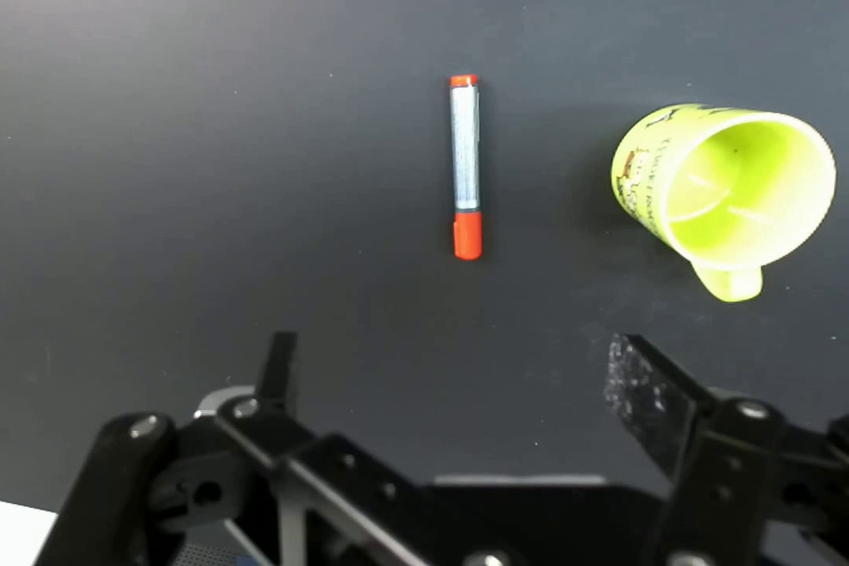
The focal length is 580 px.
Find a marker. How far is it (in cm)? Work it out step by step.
Position in the image: (462, 81)
Opposite edges: (463, 75), (467, 259)
Size in the image = √((467 - 463)² + (259 - 75)²) = 184 px
Physical size ≈ 12.8 cm
Distance from the camera = focal length × physical size / size in the image = 580 × 12.8 / 184 = 40.3 cm
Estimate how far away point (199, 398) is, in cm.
51.6
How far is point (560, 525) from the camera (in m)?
0.087
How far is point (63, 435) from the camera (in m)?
0.550
